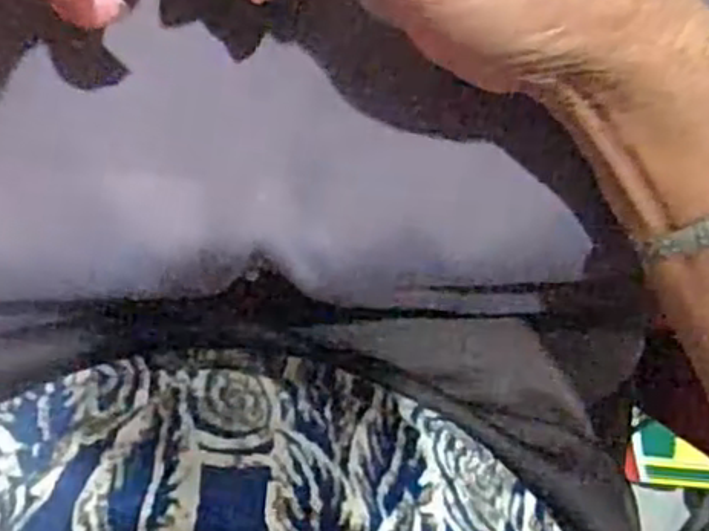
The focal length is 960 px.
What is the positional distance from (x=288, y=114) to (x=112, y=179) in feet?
0.177

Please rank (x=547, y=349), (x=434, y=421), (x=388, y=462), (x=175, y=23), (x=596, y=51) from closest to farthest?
(x=596, y=51) → (x=175, y=23) → (x=388, y=462) → (x=434, y=421) → (x=547, y=349)

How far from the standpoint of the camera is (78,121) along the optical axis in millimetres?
272

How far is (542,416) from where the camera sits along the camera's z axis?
0.399 m

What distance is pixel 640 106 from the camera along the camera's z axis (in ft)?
0.766

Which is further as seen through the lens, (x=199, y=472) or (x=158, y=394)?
(x=158, y=394)

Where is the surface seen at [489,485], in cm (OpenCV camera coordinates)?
(4.8, 7.9, 34.7)

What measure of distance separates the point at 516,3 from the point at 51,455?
0.670ft

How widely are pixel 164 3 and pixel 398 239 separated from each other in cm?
9.7

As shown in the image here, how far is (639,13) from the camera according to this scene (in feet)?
0.700

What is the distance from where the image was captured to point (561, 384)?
40.0 cm

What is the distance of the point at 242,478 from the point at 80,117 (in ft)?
0.382

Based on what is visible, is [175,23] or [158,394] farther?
[158,394]

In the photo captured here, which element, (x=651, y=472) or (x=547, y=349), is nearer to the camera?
(x=547, y=349)

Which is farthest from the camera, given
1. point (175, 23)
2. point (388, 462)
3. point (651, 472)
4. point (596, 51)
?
point (651, 472)

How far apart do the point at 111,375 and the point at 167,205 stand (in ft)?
0.273

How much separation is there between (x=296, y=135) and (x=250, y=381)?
0.095m

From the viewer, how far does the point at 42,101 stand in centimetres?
26.9

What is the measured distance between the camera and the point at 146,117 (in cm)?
27.5

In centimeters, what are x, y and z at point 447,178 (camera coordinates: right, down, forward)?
(2.8, -2.6, 28.7)

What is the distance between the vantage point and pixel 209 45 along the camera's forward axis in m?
0.278

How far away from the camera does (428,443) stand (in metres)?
0.341

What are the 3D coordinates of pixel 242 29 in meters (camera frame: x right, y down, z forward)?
(-0.032, -0.068, 0.278)
